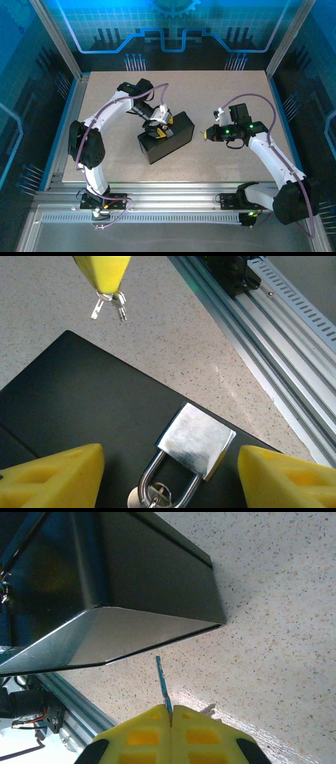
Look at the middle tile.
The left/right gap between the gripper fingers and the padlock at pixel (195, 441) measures 1 cm right.
